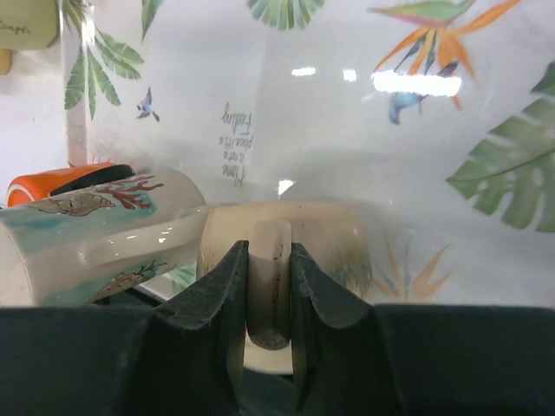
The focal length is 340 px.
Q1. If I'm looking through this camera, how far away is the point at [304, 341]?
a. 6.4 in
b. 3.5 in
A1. b

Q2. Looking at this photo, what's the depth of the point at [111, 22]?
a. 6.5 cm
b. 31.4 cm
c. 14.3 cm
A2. b

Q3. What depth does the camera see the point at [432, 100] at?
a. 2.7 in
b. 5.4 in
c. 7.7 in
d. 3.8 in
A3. c

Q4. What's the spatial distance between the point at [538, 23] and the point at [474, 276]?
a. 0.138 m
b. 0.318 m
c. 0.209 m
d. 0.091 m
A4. a

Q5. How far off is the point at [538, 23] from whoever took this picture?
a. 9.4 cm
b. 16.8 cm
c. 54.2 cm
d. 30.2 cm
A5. b

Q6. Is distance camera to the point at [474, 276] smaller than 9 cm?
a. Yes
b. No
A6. b

